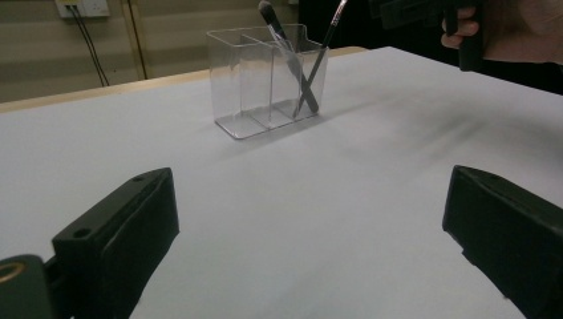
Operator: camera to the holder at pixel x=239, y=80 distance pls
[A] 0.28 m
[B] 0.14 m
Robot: [A]
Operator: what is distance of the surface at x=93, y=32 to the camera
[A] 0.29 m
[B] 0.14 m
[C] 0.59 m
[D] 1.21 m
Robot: [D]
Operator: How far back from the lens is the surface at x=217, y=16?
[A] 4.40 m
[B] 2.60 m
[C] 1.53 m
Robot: [C]
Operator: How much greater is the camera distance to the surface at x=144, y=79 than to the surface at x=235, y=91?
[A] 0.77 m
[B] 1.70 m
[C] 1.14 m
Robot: [C]
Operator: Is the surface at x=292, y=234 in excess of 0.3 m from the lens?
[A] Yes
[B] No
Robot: [B]
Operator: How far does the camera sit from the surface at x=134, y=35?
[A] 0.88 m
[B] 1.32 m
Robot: [B]
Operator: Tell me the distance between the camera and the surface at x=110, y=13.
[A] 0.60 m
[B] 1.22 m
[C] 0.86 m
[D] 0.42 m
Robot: [B]
